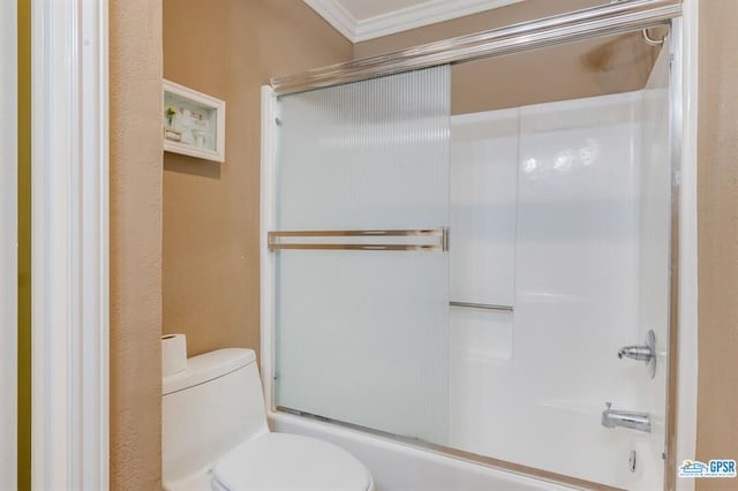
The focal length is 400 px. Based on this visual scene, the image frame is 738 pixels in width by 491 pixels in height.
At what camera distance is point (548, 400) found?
6.64ft

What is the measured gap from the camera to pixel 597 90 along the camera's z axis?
193cm

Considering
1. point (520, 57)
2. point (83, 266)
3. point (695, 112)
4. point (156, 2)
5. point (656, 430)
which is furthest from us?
point (520, 57)

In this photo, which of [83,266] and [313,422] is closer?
[83,266]

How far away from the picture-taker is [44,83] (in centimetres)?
60

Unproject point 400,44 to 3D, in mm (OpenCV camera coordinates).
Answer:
(185, -1172, 2342)

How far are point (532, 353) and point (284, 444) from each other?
52.5 inches

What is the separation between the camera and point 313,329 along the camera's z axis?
1.72m

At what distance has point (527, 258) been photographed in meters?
2.09

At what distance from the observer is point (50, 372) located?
1.95ft

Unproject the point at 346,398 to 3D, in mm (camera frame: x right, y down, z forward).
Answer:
(-93, 631, 1661)

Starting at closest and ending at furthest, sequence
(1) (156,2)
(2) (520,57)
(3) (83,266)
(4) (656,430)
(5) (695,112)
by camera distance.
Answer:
(3) (83,266) → (1) (156,2) → (5) (695,112) → (4) (656,430) → (2) (520,57)

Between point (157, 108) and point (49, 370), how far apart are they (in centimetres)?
46

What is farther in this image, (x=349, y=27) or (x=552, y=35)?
(x=349, y=27)

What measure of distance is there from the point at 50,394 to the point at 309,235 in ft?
3.79

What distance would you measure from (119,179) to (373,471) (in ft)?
4.54

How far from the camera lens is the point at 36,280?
599 mm

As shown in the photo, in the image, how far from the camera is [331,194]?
65.1 inches

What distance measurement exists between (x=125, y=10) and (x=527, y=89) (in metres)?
1.91

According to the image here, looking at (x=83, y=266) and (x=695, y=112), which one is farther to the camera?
(x=695, y=112)

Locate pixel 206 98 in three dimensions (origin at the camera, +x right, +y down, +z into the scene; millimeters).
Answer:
(-582, -528, 1443)

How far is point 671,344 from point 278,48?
1.87 m

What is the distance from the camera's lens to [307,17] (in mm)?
2047
